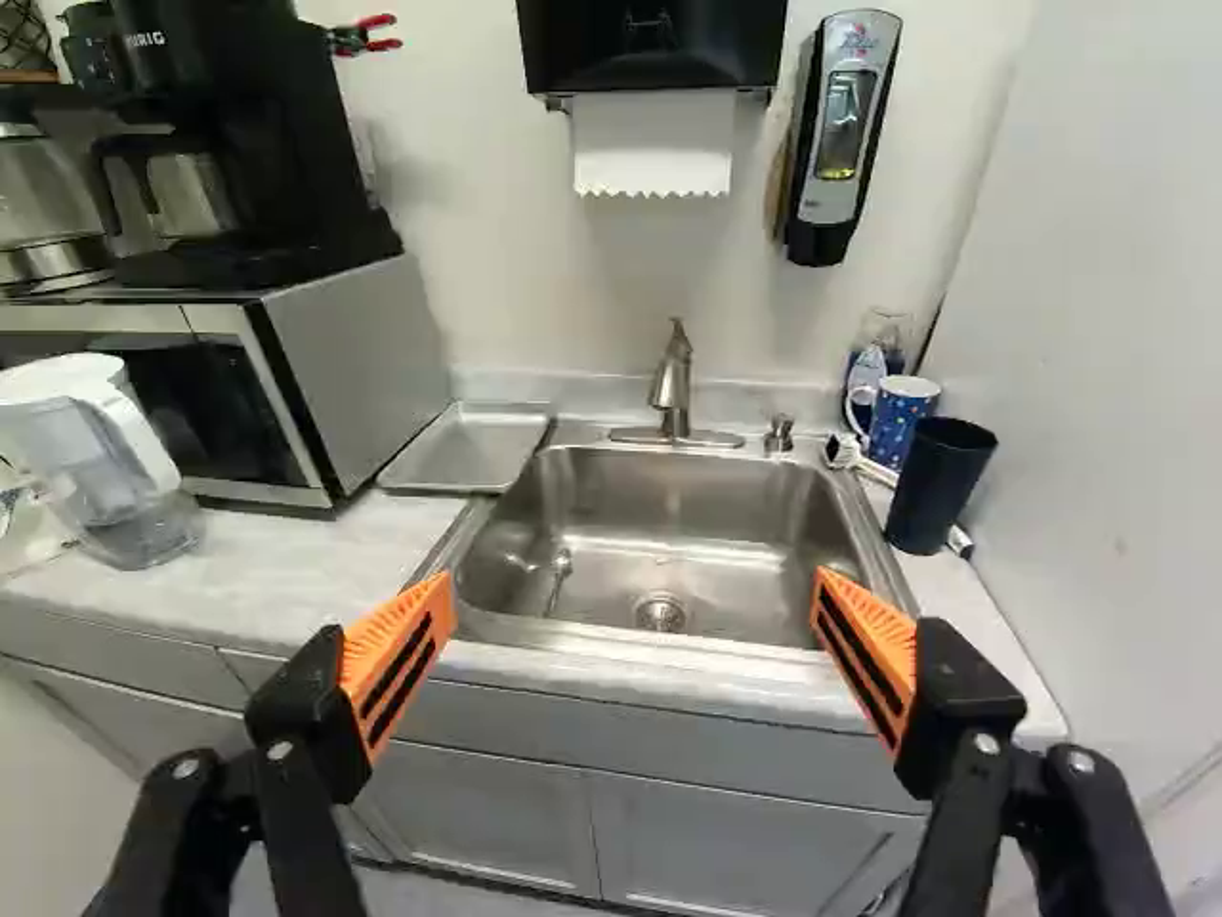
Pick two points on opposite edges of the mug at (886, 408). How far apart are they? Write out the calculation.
Actual size ≈ 12.7 cm
Endpoints: (867, 448), (902, 376)
Apparent size = sqrt((902 - 867)^2 + (448 - 376)^2) = 80 px
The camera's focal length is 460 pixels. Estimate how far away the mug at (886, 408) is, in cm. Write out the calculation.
Depth = focal length * actual size / apparent size = 460 * 12.7 / 80 = 73.0 cm
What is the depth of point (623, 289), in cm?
84.6
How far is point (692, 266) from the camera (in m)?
0.809
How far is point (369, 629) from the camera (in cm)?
13.9
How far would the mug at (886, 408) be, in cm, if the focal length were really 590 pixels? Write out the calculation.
Depth = focal length * actual size / apparent size = 590 * 12.7 / 80 = 93.7 cm
